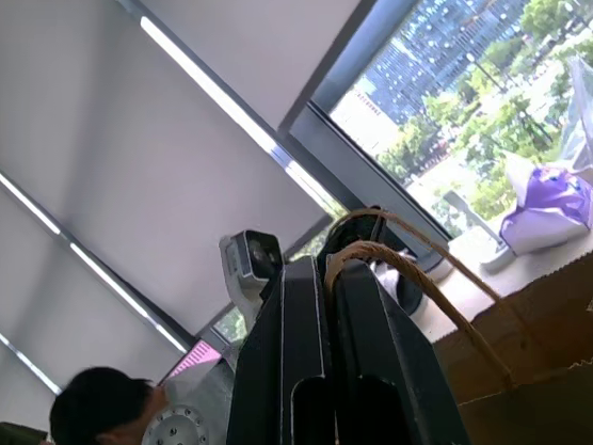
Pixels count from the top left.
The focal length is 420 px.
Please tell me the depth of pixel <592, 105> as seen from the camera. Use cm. Close to 46.1cm.
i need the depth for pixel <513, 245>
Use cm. Around 61.3cm.
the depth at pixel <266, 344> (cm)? 7.0cm or so.
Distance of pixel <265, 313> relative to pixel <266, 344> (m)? I'd say 0.008m.
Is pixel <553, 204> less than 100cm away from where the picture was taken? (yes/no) yes
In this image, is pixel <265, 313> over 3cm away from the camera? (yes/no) yes
